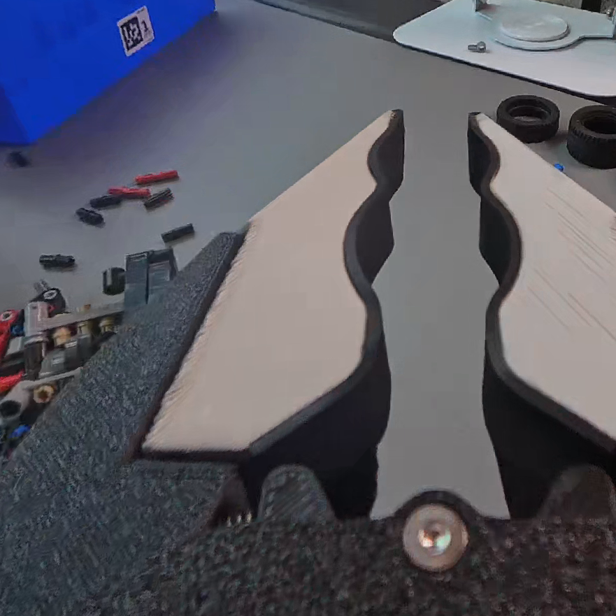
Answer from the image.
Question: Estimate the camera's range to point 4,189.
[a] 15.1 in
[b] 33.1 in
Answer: a

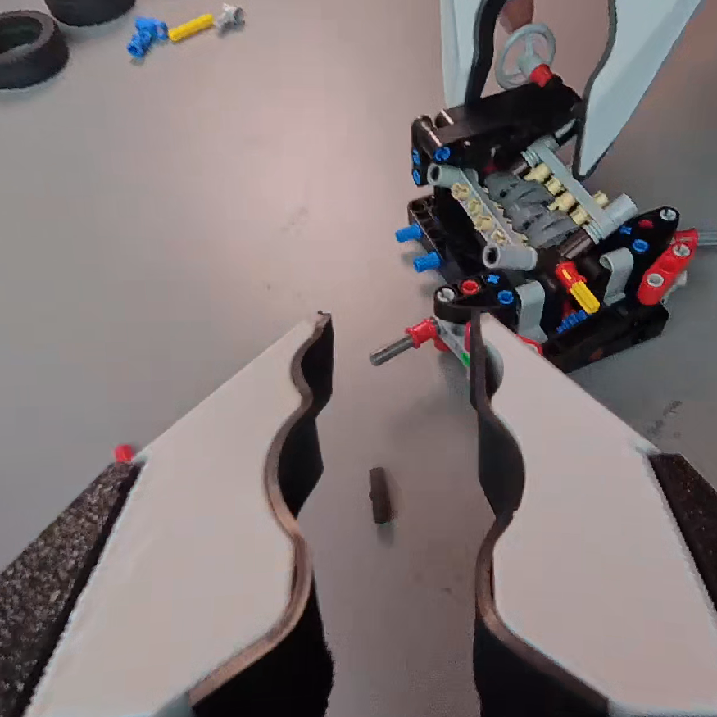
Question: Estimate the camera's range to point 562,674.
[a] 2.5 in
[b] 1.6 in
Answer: a

